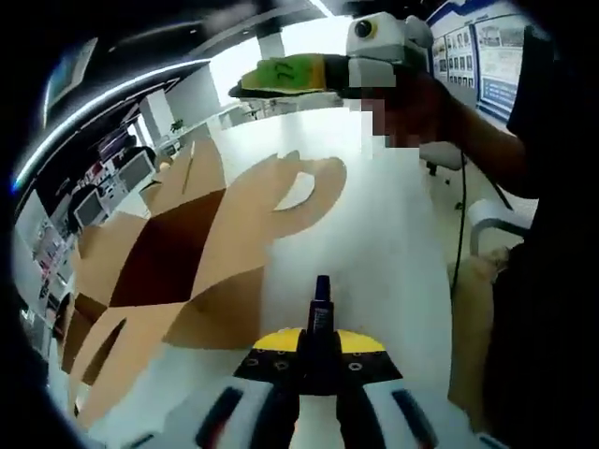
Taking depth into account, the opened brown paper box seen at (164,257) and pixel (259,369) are 0.162 m apart.
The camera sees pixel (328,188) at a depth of 0.079 m.
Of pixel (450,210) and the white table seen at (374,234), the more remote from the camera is pixel (450,210).
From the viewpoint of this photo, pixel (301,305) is 0.153 m away.
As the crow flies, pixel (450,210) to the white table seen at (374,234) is 1.511 m.
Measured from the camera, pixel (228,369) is 0.121 m away.
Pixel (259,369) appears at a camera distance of 0.069 m.
